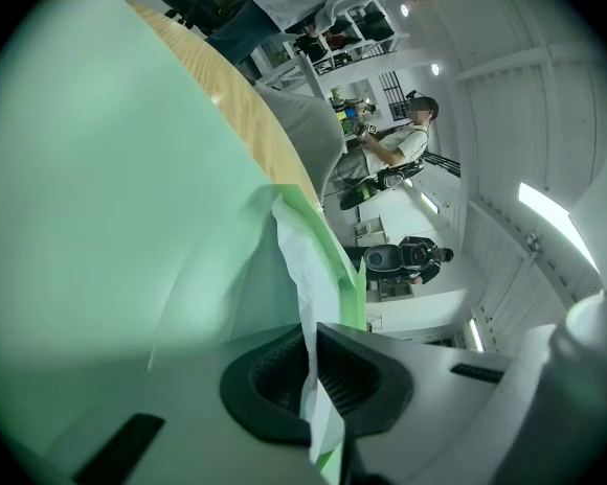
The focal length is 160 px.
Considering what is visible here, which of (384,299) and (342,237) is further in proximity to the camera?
(342,237)

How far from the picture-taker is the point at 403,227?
3972 mm

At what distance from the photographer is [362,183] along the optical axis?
1272 mm

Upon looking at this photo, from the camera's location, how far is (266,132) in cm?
18.4

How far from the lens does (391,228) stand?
415.5 centimetres

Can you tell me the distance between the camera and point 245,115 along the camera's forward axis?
0.149m

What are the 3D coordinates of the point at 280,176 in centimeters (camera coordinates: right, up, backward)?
(-3.0, 8.8, -19.9)

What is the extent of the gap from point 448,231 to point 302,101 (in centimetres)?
450.0

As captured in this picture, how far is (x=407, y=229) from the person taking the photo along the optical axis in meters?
3.851

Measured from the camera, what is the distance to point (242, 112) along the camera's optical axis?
5.68 inches

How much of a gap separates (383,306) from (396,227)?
2458 millimetres

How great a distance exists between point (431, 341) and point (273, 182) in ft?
18.452

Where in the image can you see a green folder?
(106, 191)

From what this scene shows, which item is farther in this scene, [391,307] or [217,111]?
[391,307]

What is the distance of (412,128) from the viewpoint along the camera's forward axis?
91.8 centimetres

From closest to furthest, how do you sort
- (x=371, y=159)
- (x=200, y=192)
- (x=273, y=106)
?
(x=200, y=192), (x=273, y=106), (x=371, y=159)

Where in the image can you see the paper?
[301, 287]

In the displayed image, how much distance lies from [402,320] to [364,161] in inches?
129.30

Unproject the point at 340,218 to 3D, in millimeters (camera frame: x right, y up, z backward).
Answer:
(734, 470, -3068)
